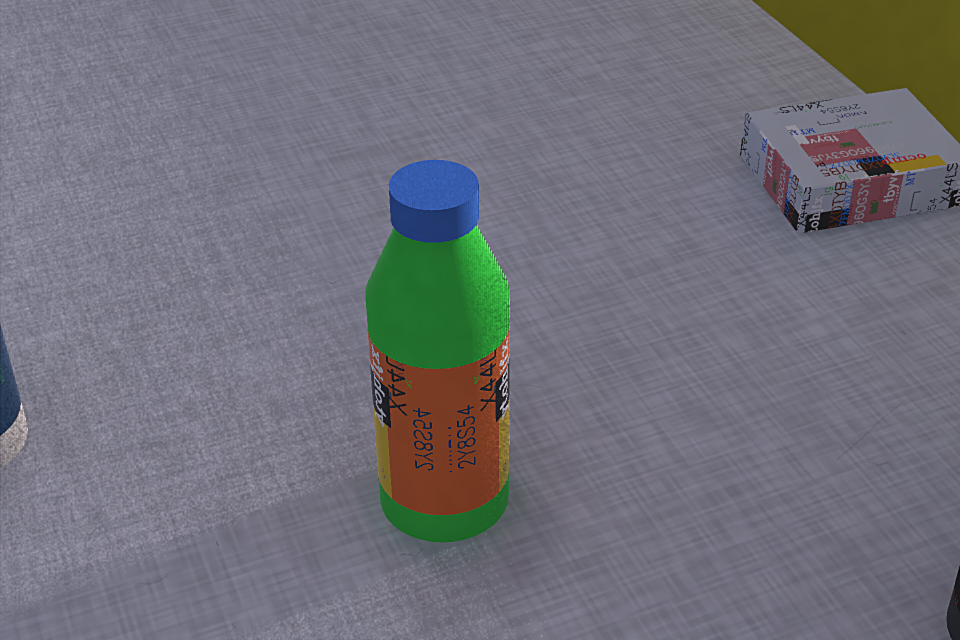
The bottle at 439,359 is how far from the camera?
51.8 centimeters
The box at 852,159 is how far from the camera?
73.1 centimeters
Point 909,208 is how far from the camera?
73.7 centimeters
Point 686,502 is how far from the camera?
59.1 centimeters
